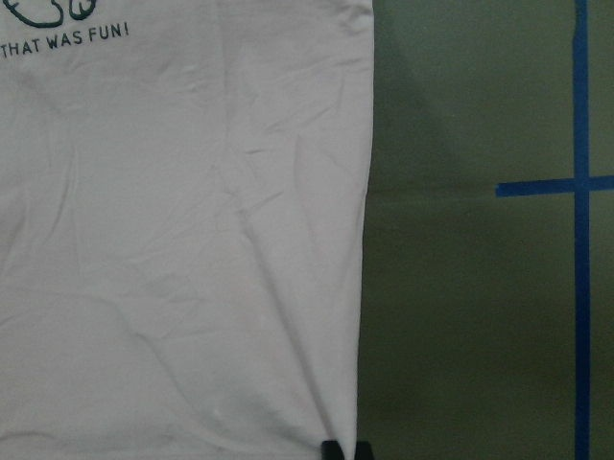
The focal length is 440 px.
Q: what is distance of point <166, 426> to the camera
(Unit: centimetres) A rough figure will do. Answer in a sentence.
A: The distance between the camera and point <166, 426> comes out to 29 centimetres.
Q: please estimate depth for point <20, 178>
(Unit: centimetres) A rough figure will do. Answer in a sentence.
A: In this image, the depth of point <20, 178> is roughly 32 centimetres.
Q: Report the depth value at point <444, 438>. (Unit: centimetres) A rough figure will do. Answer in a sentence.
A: The estimated depth of point <444, 438> from the camera is 33 centimetres.
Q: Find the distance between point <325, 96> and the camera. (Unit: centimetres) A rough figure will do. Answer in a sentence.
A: From where the picture was taken, point <325, 96> is about 30 centimetres away.
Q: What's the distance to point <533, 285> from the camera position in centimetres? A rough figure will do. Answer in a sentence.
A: The distance between the camera and point <533, 285> comes out to 32 centimetres.
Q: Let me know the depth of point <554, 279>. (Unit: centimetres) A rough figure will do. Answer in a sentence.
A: The range from the camera to point <554, 279> is 31 centimetres.
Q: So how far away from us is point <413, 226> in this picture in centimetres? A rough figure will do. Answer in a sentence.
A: The picture puts point <413, 226> at a depth of 32 centimetres.
